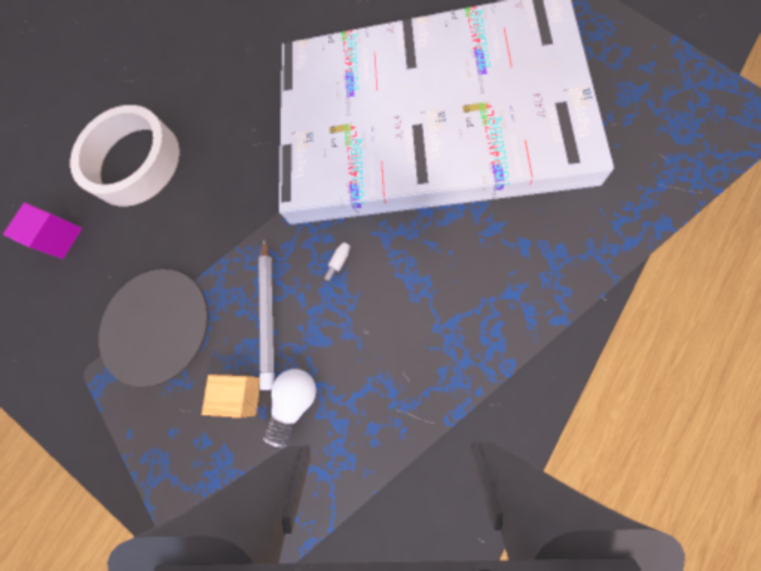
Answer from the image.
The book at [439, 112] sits 26.7 centimeters from the gripper's fingertips.
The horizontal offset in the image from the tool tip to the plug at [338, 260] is 3.8 centimeters left.
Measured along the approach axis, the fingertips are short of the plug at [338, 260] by 18.8 centimeters.
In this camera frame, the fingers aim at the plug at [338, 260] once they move up.
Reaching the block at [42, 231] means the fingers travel 29.6 centimeters left, 4.3 centimeters up and 22.3 centimeters forward.
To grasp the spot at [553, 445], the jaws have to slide right.
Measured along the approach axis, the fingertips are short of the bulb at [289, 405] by 12.0 centimeters.
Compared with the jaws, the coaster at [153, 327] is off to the left.
